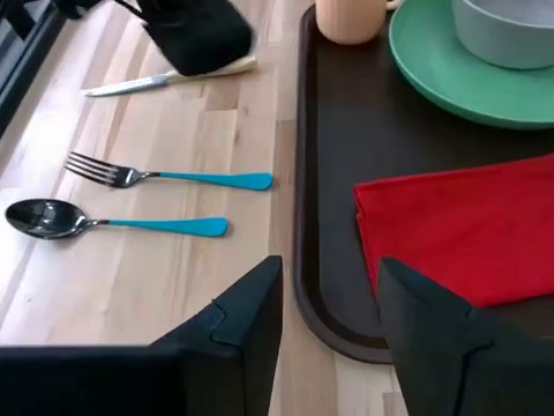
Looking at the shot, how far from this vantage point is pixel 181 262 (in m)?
0.328

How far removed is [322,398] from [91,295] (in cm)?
20.7

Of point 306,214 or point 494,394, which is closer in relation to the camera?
point 494,394

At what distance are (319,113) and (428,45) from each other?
153mm

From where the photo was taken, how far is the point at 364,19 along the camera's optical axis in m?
0.419

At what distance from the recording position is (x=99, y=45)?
0.518m

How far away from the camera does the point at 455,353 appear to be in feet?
0.198

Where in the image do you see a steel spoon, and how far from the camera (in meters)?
(109, 220), 0.359 meters

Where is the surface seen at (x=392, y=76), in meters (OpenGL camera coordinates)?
(0.131, 0.148, -0.414)

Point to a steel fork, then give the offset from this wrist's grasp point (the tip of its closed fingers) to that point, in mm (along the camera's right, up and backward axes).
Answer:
(166, 175), offset (-126, 53, -271)

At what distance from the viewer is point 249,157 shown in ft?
1.253

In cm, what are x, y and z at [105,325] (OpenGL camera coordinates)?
(-13.7, -9.4, -30.7)

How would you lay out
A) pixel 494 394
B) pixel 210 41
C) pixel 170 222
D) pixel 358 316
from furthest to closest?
pixel 170 222
pixel 358 316
pixel 210 41
pixel 494 394

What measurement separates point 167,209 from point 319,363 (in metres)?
0.196

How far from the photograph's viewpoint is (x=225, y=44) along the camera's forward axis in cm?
26.2

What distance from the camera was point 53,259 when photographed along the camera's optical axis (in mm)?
347

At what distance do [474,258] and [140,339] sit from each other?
27.1 cm

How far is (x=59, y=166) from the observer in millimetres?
407

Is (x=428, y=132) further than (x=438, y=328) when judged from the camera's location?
Yes
